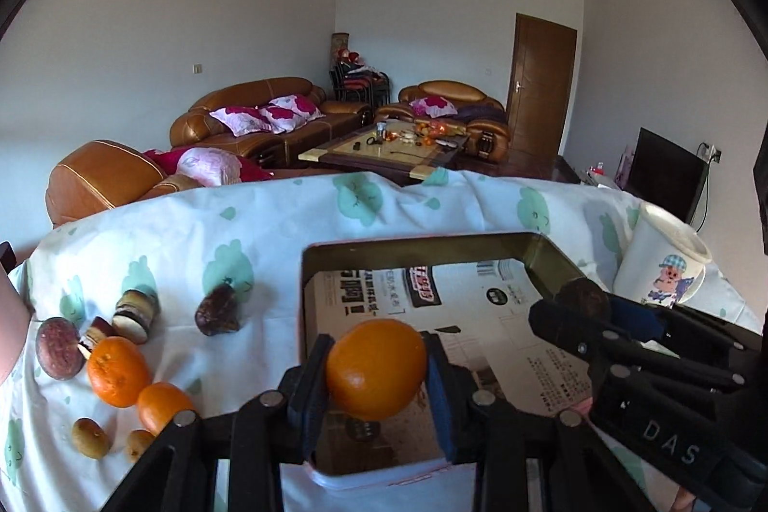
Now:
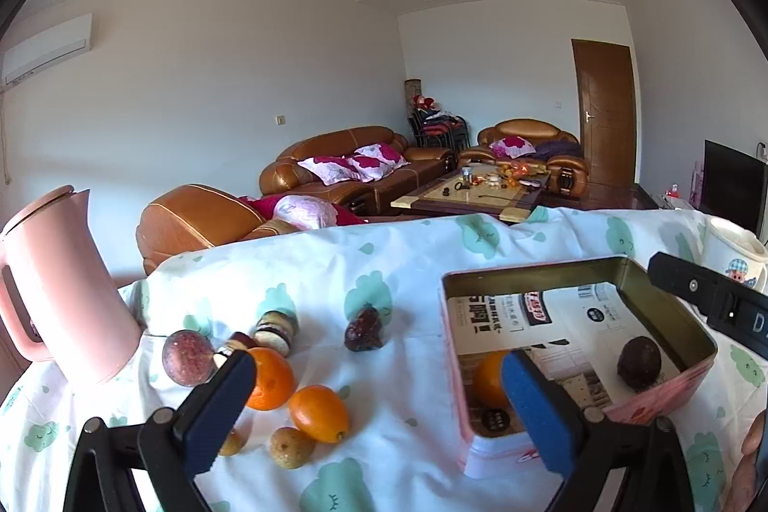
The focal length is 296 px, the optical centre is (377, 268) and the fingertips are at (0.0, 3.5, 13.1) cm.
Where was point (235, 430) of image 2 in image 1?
[101, 430]
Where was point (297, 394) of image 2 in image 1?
[142, 393]
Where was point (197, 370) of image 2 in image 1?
[65, 363]
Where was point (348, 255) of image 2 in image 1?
[208, 222]
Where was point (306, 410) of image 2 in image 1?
[150, 412]
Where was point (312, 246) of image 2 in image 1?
[173, 212]
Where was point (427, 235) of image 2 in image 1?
[296, 197]
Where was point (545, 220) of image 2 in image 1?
[443, 184]
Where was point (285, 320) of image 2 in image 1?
[143, 301]
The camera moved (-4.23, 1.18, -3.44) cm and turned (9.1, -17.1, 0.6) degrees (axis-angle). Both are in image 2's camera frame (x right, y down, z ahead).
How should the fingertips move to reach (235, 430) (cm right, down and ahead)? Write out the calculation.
Same point in image 1: (101, 430)
Lens distortion: too large to triangulate
Depth ≈ 17.4 cm
Right of the camera ≈ -10.3 cm
Down from the camera ≈ 11.8 cm
From the fingertips = (right, down, depth) - fingertips = (-10.3, 11.8, 17.4) - (0.0, 3.5, 13.1) = (-10.3, 8.3, 4.3) cm
Would closing now pinch that exact spot? no
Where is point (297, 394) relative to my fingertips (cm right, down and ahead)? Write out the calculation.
Same point in image 1: (142, 393)
Lens distortion: too large to triangulate
Depth ≈ 16.9 cm
Right of the camera ≈ -5.0 cm
Down from the camera ≈ 7.9 cm
From the fingertips = (right, down, depth) - fingertips = (-5.0, 7.9, 16.9) - (0.0, 3.5, 13.1) = (-5.0, 4.4, 3.8) cm
Would closing now pinch that exact spot? no
